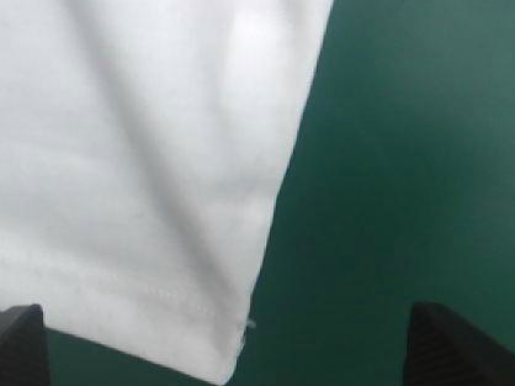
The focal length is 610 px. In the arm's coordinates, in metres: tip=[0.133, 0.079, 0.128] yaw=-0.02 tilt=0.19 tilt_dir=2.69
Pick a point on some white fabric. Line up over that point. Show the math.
White fabric: at (64, 101)
Spot straight below the gripper: (254, 247)
Error right in the image ≈ -0.055 m
Error up in the image ≈ 0.039 m
Image right, in the arm's axes = (cos(yaw), sin(yaw)) = (cos(-0.02), sin(-0.02)) = (1.000, -0.020)
Image up, in the arm's axes = (-sin(yaw), cos(yaw)) = (0.020, 1.000)
Move = error right × image right + error up × image up = -0.055 × (1.000, -0.020) + 0.039 × (0.020, 1.000) = (-0.054, 0.040) m
Goal = tip + move = (0.133, 0.079) + (-0.054, 0.040) = (0.079, 0.119) m
Distance to move = √((-0.054)² + 0.040²) = 0.067 m
Lined up before the move (within 0.02 m)? 0.067 ≥ 0.02, so no
